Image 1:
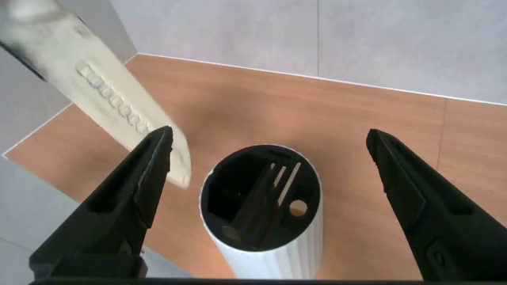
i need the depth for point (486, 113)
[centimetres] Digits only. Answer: 56.3
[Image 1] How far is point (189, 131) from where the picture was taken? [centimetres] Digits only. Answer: 75.0
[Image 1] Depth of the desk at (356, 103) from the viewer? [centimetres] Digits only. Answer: 67.3
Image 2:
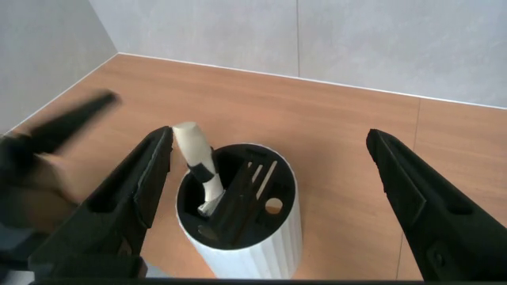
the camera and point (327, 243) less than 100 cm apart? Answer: yes
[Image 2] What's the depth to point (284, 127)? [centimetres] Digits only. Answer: 68.1
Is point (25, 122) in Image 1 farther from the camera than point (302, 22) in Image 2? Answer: yes
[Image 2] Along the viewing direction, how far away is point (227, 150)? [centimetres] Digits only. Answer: 36.4
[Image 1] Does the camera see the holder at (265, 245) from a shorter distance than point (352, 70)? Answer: yes
